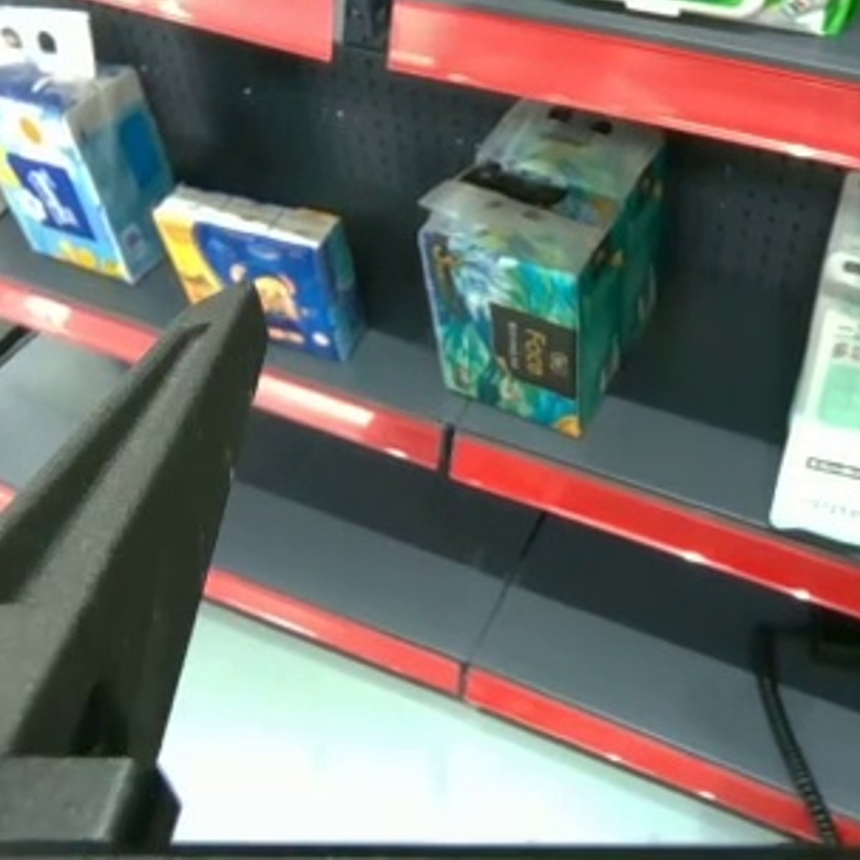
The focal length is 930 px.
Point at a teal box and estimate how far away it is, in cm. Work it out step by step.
Position in the image: (63, 131)
Edges: (38, 69), (136, 280)
Span in pixels = √((136 - 38)² + (280 - 69)²) = 233 px
True span ≈ 19.3 cm
Distance = focal length × true span / span in pixels = 930 × 19.3 / 233 = 77.0 cm
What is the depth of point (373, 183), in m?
0.914
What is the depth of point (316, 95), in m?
0.865
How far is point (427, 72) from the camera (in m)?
0.506
